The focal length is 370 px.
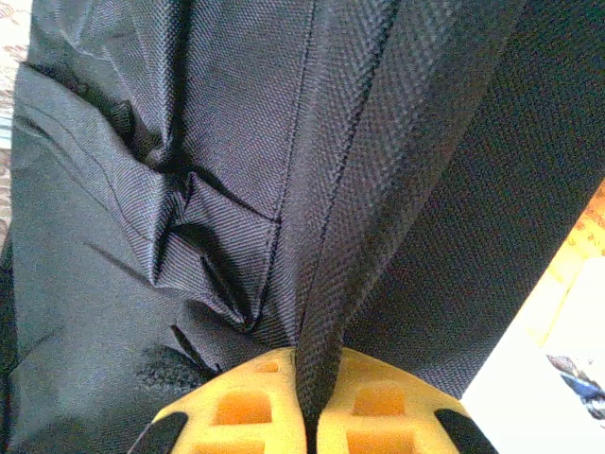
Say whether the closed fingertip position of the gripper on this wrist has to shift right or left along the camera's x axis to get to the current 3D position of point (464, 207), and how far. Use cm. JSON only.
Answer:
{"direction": "right", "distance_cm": 4.5}

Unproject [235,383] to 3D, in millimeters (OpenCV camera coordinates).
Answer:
(-14, 31, 73)

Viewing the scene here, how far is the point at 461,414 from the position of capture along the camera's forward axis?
0.199 feet

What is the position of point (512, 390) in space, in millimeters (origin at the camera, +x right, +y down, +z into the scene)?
(83, 65, 146)

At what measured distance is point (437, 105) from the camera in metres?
0.053

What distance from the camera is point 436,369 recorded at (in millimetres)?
112

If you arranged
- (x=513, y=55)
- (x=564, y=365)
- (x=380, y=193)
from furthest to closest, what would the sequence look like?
(x=564, y=365)
(x=513, y=55)
(x=380, y=193)

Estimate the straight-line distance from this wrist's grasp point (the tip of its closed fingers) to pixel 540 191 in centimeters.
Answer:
8.2

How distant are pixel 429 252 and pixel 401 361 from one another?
0.114 feet

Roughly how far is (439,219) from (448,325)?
0.033 meters

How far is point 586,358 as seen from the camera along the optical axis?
0.124 meters

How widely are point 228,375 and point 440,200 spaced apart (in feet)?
0.238

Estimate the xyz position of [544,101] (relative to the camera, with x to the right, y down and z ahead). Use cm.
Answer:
(6.7, -3.5, 10.2)

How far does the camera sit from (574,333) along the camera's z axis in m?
0.126

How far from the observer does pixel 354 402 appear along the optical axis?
68mm

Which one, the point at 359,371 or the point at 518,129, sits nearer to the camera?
the point at 359,371

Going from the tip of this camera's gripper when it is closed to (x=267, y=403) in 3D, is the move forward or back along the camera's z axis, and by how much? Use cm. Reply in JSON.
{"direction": "back", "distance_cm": 2.4}

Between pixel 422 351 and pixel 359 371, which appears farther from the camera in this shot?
pixel 422 351

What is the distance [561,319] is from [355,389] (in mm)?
100

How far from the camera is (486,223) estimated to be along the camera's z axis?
0.350 feet

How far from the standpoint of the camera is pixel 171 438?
0.056 m

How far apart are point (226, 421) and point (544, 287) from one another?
0.402 ft

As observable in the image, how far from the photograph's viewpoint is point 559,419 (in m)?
0.137

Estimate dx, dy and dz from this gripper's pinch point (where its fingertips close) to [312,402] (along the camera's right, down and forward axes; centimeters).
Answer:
(0.0, -0.5, -2.9)

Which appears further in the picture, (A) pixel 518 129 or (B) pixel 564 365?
(B) pixel 564 365

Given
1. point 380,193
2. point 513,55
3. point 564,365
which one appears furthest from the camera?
point 564,365

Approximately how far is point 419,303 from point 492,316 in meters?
0.023
